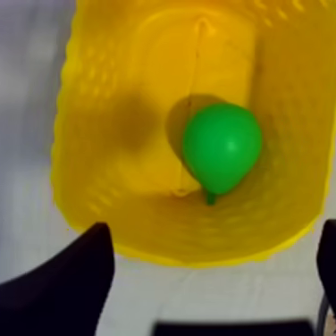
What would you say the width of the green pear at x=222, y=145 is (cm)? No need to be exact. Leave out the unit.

7

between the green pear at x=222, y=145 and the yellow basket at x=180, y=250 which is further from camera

green pear

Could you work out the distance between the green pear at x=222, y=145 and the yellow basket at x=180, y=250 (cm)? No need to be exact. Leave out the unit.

9

